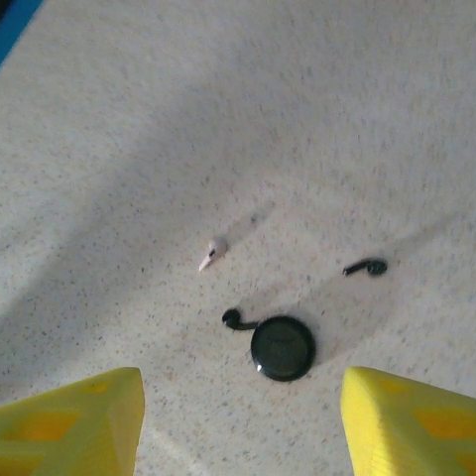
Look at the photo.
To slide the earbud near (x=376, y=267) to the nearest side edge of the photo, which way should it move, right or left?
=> right
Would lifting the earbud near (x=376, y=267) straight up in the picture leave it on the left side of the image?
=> no
